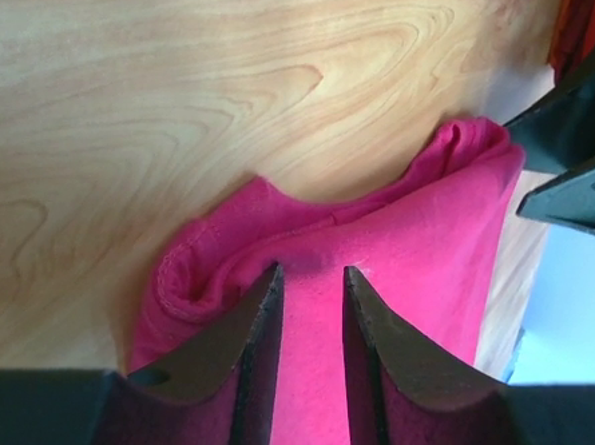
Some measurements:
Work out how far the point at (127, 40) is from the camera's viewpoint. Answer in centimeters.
Roughly 10.2 centimeters.
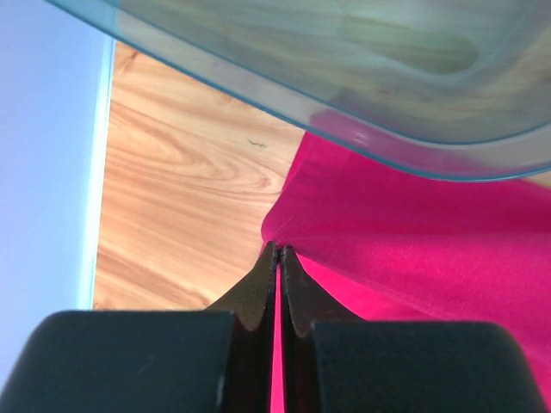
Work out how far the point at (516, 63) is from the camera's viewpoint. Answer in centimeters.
Roughly 17.8 centimeters.
